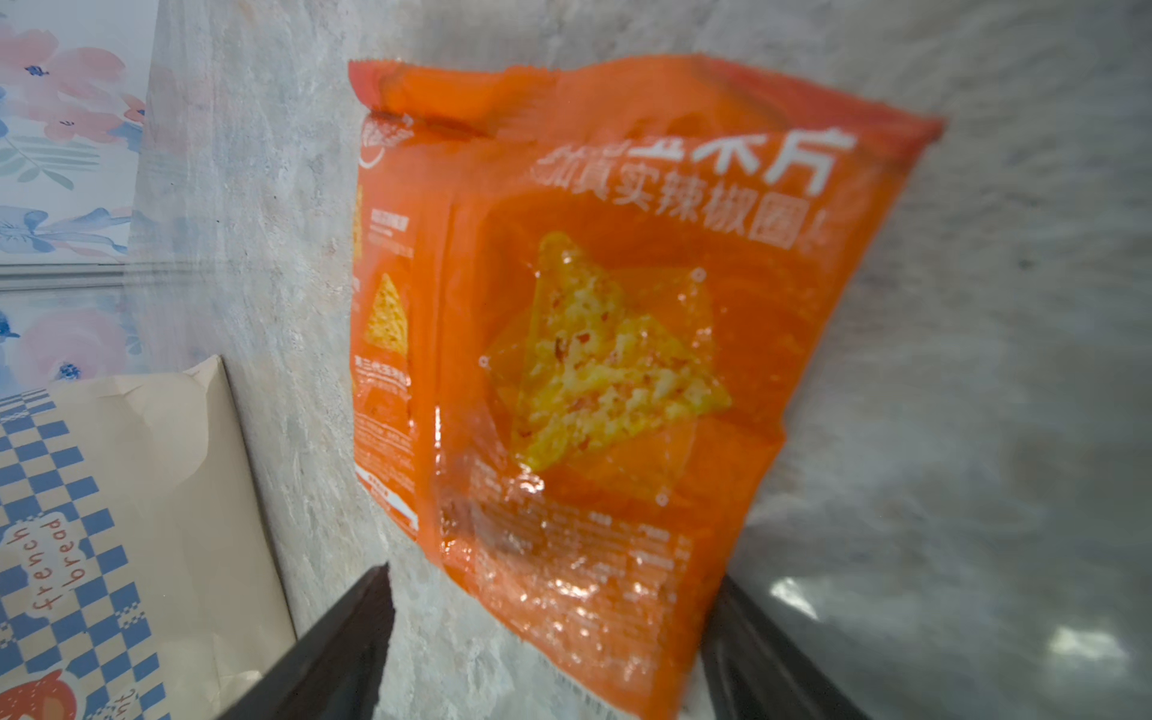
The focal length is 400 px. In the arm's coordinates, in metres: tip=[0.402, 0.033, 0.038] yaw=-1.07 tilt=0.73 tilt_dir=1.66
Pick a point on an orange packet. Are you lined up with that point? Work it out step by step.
Orange packet: pixel (618, 223)
Where the gripper would land, going straight down: (598, 536)
Error right in the picture ≈ 0.017 m
Error up in the picture ≈ 0.076 m
Picture right, in the arm's axes = (cos(yaw), sin(yaw)) = (cos(-1.07), sin(-1.07)) = (0.480, -0.877)
Picture up, in the arm's axes = (-sin(yaw), cos(yaw)) = (0.877, 0.480)
Move = error right × picture right + error up × picture up = 0.017 × (0.480, -0.877) + 0.076 × (0.877, 0.480) = (0.075, 0.022) m
New position = tip + move = (0.402, 0.033) + (0.075, 0.022) = (0.477, 0.055) m
Distance to move = √(0.075² + 0.022²) = 0.078 m
Lined up (within 0.02 m)? 0.078 ≥ 0.02, so no
